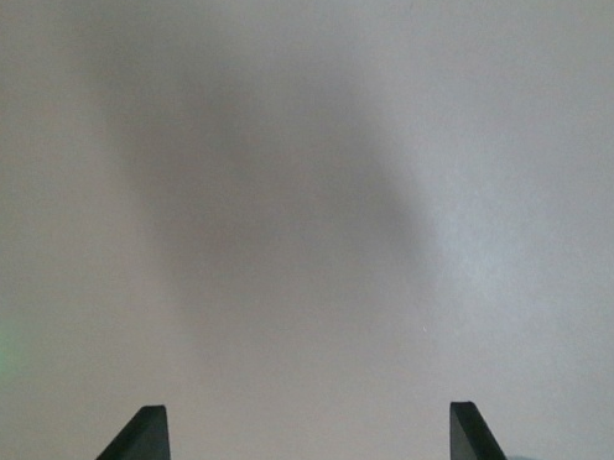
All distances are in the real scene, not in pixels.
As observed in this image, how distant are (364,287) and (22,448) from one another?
48.5 cm

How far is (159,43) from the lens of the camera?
549 mm

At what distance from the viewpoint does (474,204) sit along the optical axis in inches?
19.12

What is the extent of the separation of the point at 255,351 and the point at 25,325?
29.6 centimetres

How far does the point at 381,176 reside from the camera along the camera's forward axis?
50.5 centimetres

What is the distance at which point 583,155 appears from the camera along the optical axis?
1.508ft

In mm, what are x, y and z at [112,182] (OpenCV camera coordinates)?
(-225, -55, 572)

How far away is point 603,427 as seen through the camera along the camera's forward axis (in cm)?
47.0

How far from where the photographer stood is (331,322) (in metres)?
0.527

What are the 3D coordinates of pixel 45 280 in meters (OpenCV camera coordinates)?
(-0.316, 0.061, 0.601)

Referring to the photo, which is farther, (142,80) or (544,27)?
(142,80)

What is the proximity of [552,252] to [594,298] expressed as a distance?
6.3cm

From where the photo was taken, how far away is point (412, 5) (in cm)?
48.7

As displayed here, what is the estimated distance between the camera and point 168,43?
1.793ft

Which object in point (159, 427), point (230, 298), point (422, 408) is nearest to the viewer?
point (159, 427)

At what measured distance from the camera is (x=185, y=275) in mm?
561

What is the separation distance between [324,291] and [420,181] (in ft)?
0.516

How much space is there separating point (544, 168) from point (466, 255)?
11.8cm

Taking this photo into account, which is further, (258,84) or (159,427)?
(258,84)

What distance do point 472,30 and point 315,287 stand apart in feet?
1.033

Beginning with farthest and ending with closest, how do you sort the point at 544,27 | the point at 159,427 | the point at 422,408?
1. the point at 422,408
2. the point at 544,27
3. the point at 159,427

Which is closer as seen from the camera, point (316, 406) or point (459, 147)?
point (459, 147)

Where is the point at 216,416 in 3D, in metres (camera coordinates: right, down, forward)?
(-0.106, 0.218, 0.565)
